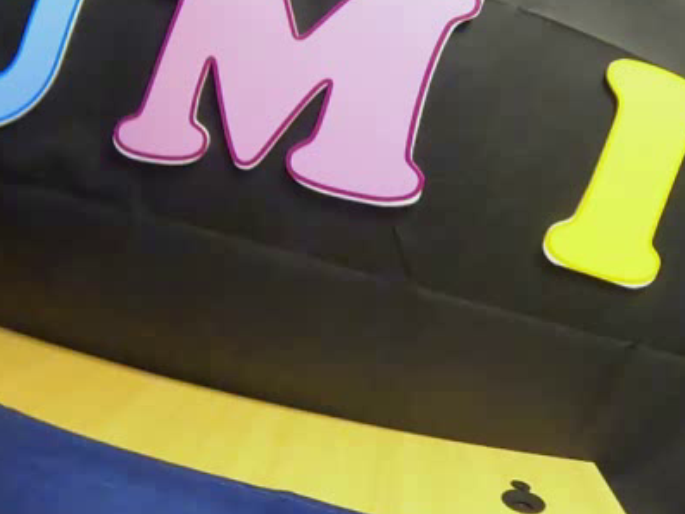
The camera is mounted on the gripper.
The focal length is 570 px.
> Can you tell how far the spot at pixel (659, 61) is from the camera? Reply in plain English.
Roughly 53.3 cm.
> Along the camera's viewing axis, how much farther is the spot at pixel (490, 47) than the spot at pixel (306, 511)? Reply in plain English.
About 9.3 cm.
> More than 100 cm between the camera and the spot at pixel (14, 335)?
No
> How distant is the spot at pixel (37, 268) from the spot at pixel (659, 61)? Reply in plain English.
About 78.8 cm, straight-line.
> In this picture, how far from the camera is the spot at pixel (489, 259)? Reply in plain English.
Estimated at 58.5 cm.
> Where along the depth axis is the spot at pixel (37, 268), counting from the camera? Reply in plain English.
61.5 cm from the camera.
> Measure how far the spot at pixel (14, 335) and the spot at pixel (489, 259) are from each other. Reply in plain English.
Somewhere around 62.1 cm.
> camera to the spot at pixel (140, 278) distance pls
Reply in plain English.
Its depth is about 61.3 cm.
